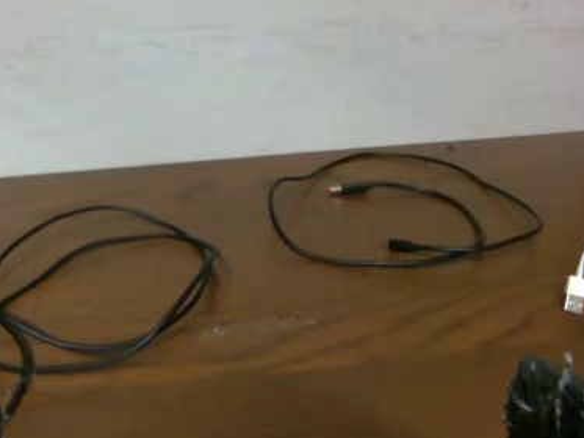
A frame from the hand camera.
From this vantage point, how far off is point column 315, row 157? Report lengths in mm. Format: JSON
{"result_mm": 627}
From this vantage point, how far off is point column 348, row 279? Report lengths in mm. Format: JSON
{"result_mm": 411}
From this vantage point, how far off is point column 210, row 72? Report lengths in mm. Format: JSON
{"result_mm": 571}
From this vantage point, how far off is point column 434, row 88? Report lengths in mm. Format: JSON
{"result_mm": 640}
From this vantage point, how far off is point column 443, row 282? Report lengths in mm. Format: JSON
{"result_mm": 410}
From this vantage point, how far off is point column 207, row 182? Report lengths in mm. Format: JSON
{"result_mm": 563}
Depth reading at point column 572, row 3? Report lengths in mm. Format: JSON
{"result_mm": 626}
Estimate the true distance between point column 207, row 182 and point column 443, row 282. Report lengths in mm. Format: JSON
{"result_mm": 278}
